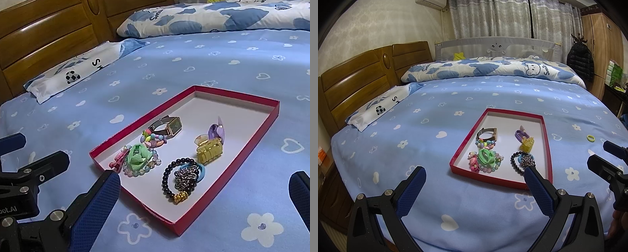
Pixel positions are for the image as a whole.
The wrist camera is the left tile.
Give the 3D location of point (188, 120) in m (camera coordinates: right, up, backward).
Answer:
(0.065, 0.010, -0.398)

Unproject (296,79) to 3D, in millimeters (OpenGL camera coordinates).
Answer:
(336, 112, -401)

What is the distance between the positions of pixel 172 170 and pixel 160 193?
0.043 meters

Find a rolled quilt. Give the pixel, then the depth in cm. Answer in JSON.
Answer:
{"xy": [265, 17], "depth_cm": 81.2}

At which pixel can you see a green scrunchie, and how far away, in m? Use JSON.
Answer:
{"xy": [138, 156], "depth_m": 0.333}

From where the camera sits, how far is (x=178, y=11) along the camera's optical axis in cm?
120.9

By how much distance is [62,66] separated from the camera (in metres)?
1.115

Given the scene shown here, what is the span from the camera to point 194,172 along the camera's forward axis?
26.9 centimetres

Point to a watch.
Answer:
[167,125]

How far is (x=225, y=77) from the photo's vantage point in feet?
1.680

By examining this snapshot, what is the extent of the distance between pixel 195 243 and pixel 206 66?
0.539m

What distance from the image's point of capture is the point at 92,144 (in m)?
0.428

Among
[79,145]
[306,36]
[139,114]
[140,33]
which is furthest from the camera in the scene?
[140,33]

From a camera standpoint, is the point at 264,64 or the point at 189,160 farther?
the point at 264,64

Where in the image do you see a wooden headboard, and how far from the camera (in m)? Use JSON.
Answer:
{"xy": [41, 40], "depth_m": 1.083}

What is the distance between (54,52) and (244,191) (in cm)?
132.8

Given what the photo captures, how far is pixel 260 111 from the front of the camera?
13.68 inches

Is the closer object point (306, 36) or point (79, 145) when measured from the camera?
point (79, 145)

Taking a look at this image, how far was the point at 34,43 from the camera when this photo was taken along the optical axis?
1.056 metres

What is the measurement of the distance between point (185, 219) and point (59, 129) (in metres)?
0.466

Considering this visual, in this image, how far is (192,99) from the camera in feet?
1.534
